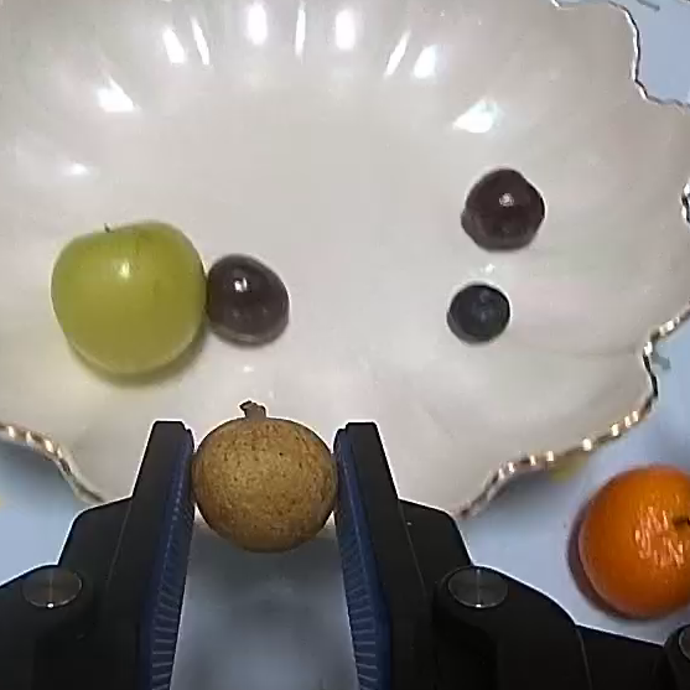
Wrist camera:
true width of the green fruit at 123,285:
1.8in
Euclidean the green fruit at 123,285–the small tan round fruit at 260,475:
4.8in
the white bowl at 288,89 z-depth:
12.9in
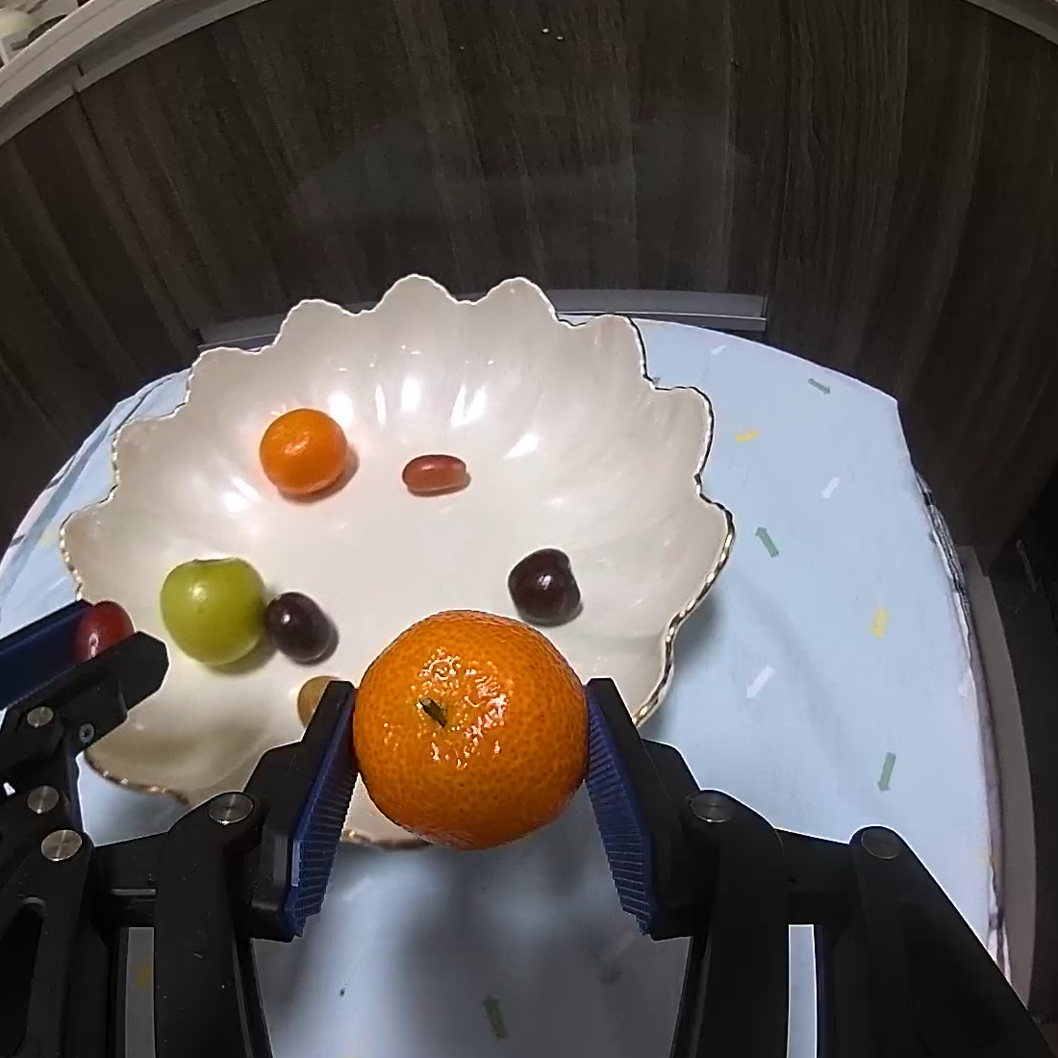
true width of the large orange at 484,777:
1.6in
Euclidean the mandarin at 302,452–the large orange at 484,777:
8.7in
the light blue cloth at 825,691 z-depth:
7.7in
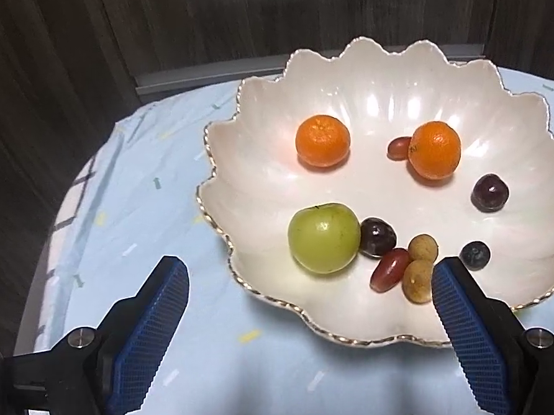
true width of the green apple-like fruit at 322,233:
1.8in
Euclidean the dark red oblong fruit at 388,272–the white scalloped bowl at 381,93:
7.0in
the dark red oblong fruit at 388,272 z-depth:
9.5in
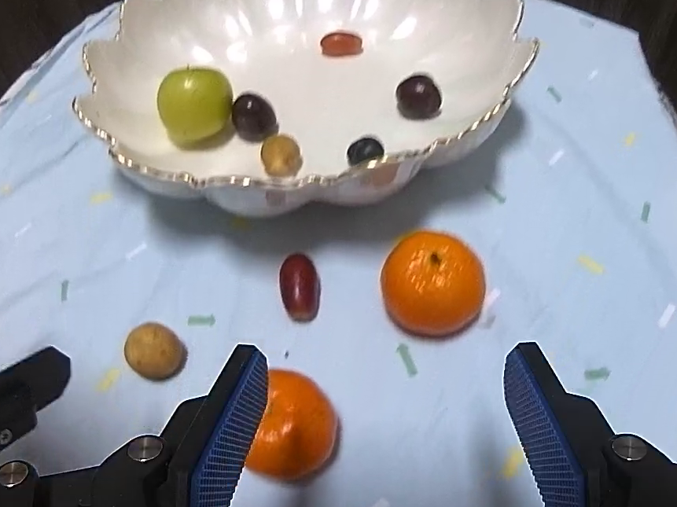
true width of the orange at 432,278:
1.8in
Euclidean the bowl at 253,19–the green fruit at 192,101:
5.3in
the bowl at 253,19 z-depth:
14.0in
